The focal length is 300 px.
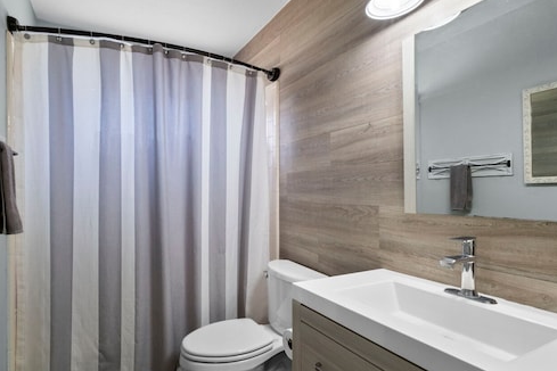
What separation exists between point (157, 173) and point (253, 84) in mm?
842

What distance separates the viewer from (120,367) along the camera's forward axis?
1.53 m

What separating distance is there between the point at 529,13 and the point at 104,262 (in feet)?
6.35

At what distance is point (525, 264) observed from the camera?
3.06 ft

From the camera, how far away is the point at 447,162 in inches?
43.9

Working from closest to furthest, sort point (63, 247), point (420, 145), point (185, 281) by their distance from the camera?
point (420, 145)
point (63, 247)
point (185, 281)

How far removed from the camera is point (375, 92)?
4.35 feet

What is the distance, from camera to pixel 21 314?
1311 millimetres

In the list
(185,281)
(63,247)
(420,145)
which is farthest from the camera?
(185,281)

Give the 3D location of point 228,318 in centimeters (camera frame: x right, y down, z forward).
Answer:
(-32, 83, 183)

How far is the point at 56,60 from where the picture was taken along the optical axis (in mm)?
1373

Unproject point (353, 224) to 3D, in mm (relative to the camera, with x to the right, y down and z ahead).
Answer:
(335, 182, 1432)

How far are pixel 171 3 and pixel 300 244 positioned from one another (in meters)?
1.62

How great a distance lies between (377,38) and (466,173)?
0.67 meters

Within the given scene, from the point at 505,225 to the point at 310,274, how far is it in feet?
2.74

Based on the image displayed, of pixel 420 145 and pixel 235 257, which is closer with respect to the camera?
pixel 420 145

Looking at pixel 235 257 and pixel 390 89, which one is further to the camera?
pixel 235 257

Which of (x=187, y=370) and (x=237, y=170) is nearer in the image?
(x=187, y=370)

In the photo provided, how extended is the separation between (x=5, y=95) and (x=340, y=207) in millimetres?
1646

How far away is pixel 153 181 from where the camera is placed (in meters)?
1.62

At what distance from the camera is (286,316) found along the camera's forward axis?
1.54 metres

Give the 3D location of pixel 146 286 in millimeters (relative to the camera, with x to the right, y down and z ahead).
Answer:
(-740, 560, 1576)

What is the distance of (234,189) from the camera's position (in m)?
1.86
